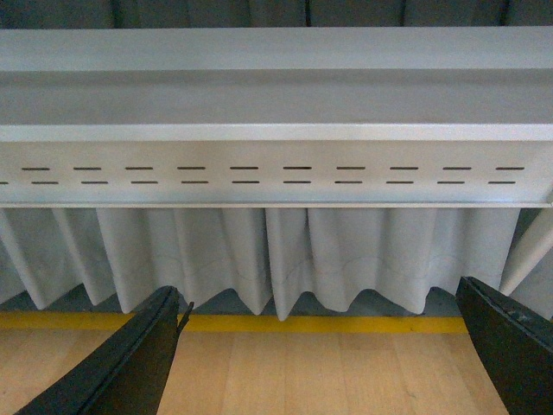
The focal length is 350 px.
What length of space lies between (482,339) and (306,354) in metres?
0.72

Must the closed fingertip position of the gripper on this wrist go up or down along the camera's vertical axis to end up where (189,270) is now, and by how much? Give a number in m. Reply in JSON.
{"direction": "down", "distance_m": 0.104}

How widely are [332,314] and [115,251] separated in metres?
0.51

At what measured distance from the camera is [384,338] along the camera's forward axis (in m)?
0.78

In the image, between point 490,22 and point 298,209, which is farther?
point 298,209

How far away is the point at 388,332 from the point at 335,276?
0.20 meters

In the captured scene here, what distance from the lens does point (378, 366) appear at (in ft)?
2.38

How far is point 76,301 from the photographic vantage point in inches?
34.10

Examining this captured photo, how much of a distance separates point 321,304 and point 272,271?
205mm

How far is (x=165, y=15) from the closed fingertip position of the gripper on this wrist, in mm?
575

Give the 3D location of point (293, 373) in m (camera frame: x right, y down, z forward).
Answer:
(0.034, 0.337, 0.716)

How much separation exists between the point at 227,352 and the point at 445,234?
0.54m

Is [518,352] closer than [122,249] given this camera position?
Yes

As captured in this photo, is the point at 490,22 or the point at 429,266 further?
the point at 429,266

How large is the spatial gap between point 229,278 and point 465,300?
756 millimetres

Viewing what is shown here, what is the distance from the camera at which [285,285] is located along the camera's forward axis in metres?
0.72

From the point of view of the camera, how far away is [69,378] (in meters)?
0.07

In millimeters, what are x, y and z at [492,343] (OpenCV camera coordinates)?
(53, 33, 84)

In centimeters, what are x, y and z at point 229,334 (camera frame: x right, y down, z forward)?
(-11.0, 28.2, 79.1)

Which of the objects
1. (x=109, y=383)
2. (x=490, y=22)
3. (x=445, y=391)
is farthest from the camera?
(x=445, y=391)

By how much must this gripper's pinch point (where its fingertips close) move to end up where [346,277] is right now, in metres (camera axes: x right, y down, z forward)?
(0.142, 0.120, 0.649)

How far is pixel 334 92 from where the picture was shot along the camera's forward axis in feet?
1.52

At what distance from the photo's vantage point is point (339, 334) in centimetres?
79.1

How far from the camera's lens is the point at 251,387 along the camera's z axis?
690 mm

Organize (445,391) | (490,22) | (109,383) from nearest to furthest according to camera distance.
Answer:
(109,383), (490,22), (445,391)

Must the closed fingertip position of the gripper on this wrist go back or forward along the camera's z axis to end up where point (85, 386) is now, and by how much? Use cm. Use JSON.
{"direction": "back", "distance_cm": 3.7}

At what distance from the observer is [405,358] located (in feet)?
2.42
